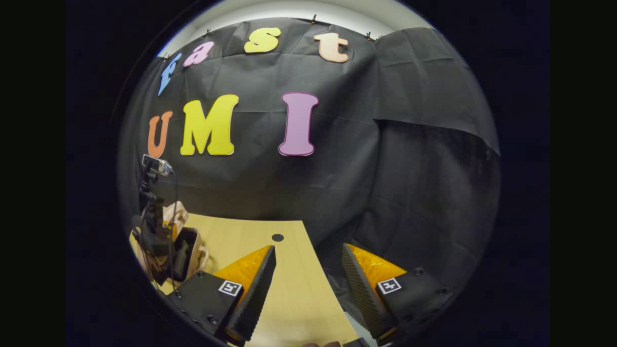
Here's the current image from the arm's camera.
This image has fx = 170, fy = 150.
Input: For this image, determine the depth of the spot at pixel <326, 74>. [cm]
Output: 70.2 cm.
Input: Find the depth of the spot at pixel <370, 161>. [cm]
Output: 86.3 cm.
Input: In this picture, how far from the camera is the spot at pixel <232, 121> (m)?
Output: 0.679 m.
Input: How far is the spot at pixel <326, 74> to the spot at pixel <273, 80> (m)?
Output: 0.266 m.
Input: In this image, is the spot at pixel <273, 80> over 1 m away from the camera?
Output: No.
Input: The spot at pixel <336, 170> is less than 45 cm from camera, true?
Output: No.
